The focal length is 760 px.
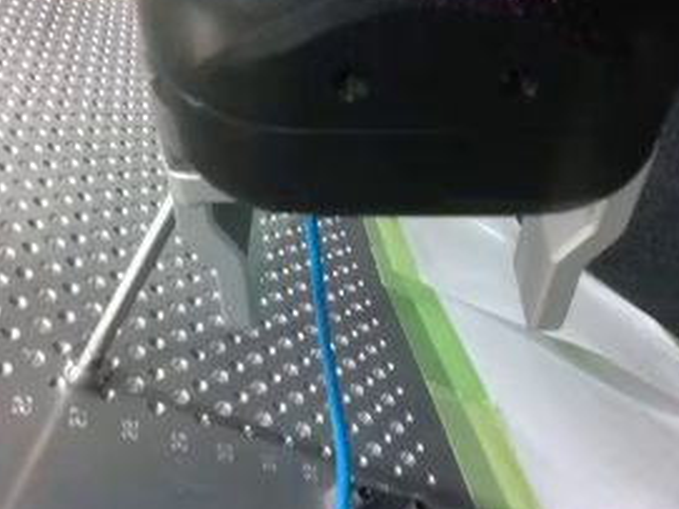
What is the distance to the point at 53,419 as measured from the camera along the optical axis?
275mm

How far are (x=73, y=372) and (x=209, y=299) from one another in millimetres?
103

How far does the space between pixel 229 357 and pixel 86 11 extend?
40.0cm

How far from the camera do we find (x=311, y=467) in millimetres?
328

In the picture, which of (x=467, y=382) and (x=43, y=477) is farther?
(x=467, y=382)

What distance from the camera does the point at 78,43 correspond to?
56.5 centimetres

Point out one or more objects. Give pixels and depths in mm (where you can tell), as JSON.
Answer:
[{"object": "blue cable", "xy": [324, 319]}, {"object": "plain post", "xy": [119, 302], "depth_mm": 283}]

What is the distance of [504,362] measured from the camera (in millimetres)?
522

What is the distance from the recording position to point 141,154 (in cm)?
47.7

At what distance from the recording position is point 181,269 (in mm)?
396

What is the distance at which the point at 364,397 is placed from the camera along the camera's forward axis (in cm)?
39.3

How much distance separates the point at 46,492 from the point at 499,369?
1.074 ft

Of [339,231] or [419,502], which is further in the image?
[339,231]

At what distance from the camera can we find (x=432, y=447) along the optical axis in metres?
0.390

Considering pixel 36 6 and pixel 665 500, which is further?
pixel 36 6

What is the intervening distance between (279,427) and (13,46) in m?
0.328

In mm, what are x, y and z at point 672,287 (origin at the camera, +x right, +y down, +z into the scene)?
(360, 35, 827)

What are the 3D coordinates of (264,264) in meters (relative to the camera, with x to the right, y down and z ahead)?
(-0.044, 0.006, 0.448)
